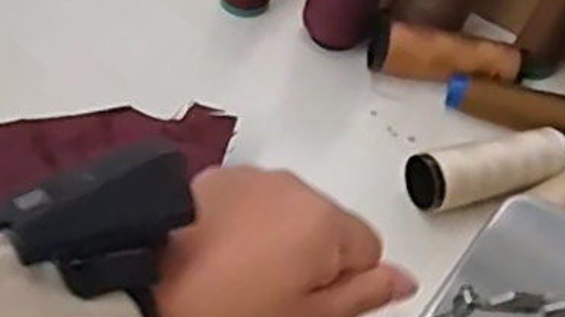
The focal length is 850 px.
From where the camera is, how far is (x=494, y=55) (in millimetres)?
644

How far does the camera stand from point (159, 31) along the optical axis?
0.66 m

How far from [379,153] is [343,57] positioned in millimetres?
91

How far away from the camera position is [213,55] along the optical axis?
0.66m

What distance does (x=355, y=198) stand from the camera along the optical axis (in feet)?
1.95

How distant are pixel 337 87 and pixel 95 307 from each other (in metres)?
0.37

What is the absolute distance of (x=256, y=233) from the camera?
1.135 ft

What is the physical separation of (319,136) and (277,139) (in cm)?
3.0

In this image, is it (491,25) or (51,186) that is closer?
(51,186)

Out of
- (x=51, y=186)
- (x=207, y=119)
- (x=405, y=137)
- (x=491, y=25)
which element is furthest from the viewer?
(x=491, y=25)

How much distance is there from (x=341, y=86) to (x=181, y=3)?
0.15 metres

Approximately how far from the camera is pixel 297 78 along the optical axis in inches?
25.70

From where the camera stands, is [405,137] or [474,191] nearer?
[474,191]

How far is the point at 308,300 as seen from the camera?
0.35 meters

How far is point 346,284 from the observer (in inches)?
14.43

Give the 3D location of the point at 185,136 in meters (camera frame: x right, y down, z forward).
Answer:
(-0.064, -0.014, 0.550)

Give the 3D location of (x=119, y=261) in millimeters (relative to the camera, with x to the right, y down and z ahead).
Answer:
(-60, 38, 309)

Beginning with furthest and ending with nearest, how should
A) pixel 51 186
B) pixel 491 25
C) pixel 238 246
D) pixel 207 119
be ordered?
pixel 491 25
pixel 207 119
pixel 238 246
pixel 51 186

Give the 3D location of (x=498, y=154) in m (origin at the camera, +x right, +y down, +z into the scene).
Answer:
(0.138, -0.003, 0.573)

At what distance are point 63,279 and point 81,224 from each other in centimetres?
2.4

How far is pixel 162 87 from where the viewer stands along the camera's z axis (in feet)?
2.12

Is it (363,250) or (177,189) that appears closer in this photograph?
(177,189)

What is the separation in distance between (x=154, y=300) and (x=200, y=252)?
27mm
